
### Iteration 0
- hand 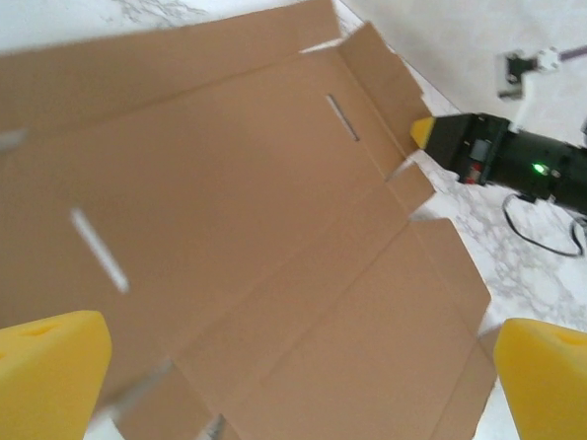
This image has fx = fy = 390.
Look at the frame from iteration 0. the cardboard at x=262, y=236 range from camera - 301 mm
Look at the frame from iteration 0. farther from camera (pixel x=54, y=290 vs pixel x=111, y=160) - pixel x=111, y=160

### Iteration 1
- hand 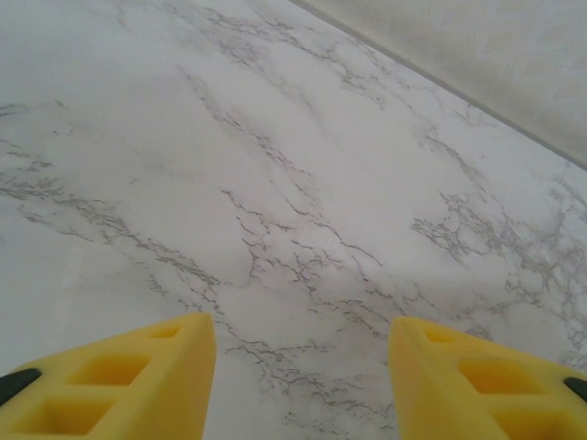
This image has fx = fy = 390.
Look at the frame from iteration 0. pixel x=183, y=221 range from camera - 263 mm
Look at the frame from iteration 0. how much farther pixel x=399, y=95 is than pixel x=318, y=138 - 62 mm
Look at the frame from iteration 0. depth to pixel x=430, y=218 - 459 mm
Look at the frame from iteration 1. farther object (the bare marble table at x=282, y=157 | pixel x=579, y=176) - pixel x=579, y=176
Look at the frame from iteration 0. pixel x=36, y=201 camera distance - 213 mm
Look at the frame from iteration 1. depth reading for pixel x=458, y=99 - 401 mm
